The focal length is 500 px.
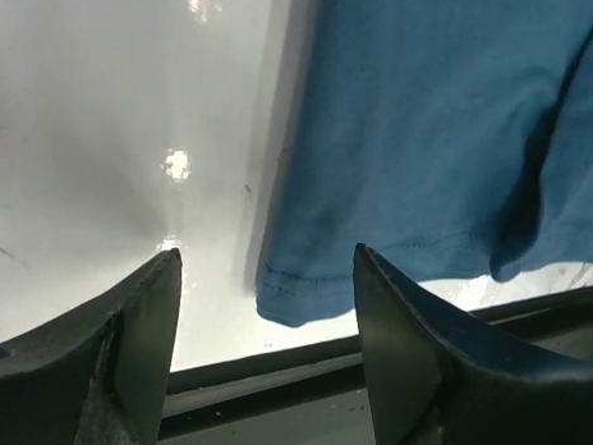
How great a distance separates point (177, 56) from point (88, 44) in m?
0.02

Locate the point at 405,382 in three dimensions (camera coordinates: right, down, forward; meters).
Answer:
(0.020, 0.030, 0.097)

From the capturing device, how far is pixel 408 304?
0.10m

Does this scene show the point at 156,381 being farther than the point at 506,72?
No

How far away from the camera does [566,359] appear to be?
7.9 centimetres

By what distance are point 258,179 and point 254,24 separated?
0.05 meters

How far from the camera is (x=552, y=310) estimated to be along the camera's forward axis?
0.31m

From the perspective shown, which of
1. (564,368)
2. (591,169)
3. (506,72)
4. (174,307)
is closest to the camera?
(564,368)

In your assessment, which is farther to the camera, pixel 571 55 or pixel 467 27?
pixel 571 55

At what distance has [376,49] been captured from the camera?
141mm

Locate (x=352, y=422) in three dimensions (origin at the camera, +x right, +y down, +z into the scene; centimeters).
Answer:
(2.9, 10.5, 27.1)

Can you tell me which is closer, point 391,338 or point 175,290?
point 391,338

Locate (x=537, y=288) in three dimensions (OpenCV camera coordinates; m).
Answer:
(0.132, 0.036, 0.282)

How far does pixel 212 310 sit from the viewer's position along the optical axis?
181mm

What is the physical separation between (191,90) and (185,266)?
0.06 m

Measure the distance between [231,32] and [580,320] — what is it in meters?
0.31

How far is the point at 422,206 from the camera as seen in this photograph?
0.19 m

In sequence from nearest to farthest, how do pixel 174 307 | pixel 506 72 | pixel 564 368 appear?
1. pixel 564 368
2. pixel 174 307
3. pixel 506 72

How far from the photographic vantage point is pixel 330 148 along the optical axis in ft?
0.50

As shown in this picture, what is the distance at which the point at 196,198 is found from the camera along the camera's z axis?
0.491 ft

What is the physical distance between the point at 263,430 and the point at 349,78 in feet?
0.56

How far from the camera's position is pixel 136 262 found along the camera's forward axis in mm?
154

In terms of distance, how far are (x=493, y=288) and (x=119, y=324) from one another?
0.21 meters
